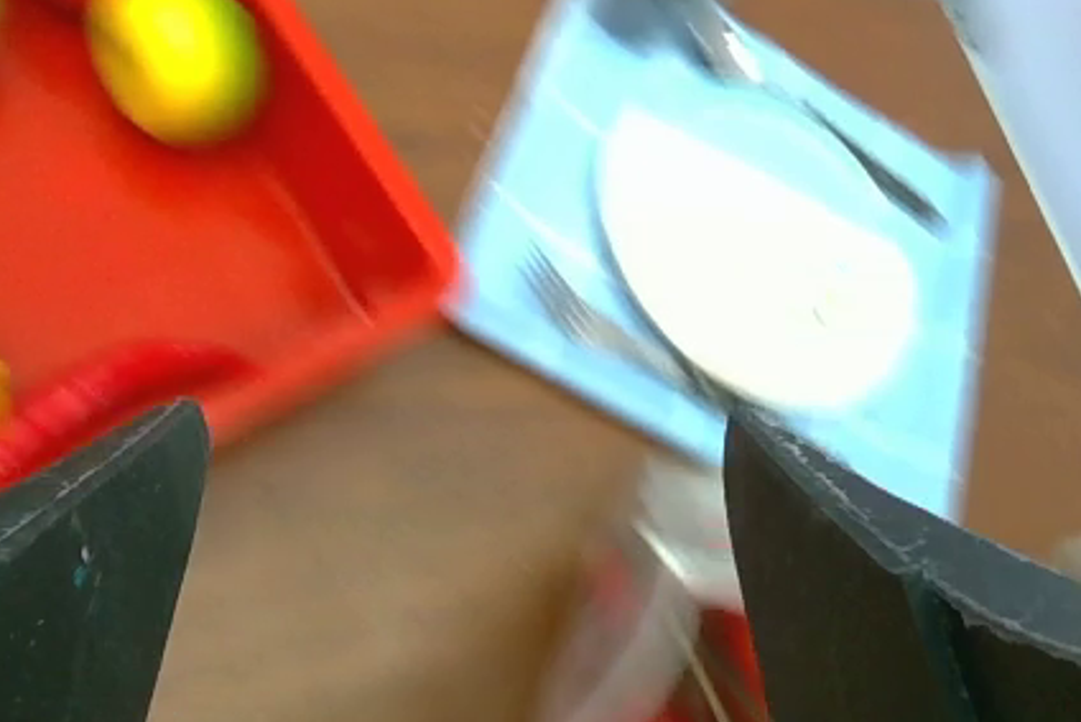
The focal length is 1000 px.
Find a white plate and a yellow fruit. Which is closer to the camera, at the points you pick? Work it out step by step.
White plate: pixel (781, 294), depth ≈ 56.4 cm
Yellow fruit: pixel (174, 44), depth ≈ 41.4 cm
Depths: 41.4 < 56.4
Answer: yellow fruit
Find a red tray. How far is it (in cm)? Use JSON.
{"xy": [67, 235], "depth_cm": 42.8}
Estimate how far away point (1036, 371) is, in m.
0.634
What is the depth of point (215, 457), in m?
0.416
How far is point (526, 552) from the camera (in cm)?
45.1
